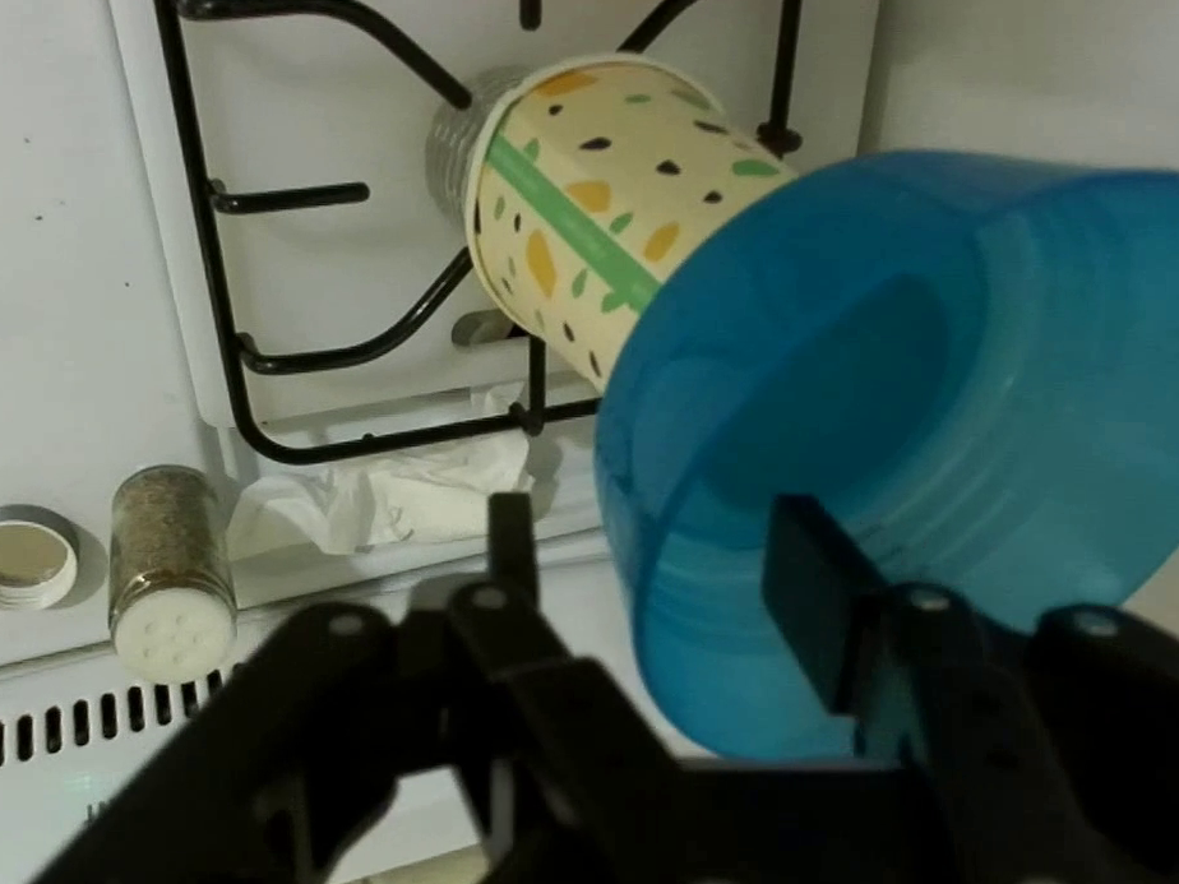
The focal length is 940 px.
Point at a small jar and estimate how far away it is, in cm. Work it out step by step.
Position in the image: (169, 559)
Endpoints: (110, 574), (230, 574)
Apparent span = 230 − 110 = 120 px
Real span ≈ 4.1 cm
Distance from the camera = focal length × real span / apparent span = 940 × 4.1 / 120 = 32.1 cm
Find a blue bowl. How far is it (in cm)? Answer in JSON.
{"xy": [957, 346], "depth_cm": 19.6}
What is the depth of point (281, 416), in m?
0.387
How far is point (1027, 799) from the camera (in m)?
0.081
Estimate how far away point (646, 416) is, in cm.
15.2
